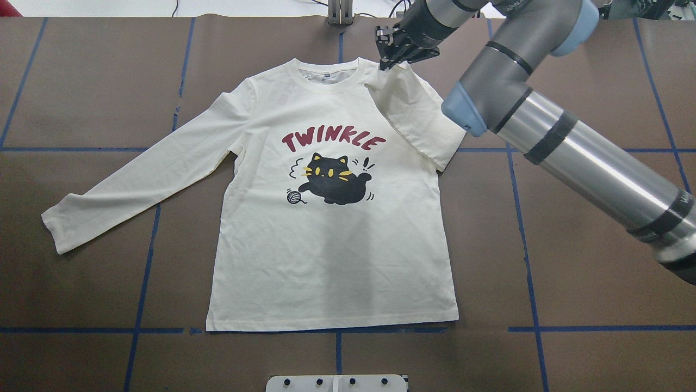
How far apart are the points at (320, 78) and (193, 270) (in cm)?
54.5
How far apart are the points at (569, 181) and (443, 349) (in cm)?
41.7
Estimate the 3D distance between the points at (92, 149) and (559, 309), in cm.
109.1
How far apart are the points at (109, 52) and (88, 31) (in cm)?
10.6
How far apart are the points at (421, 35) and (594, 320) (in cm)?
65.5
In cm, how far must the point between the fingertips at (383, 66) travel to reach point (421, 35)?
15.5
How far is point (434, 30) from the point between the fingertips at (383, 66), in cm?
17.5
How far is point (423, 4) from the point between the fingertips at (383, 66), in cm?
18.6
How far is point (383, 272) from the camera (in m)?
0.794
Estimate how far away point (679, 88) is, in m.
0.975
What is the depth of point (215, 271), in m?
0.792
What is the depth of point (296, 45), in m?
1.010
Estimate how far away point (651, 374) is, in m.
0.737
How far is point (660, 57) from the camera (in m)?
1.004
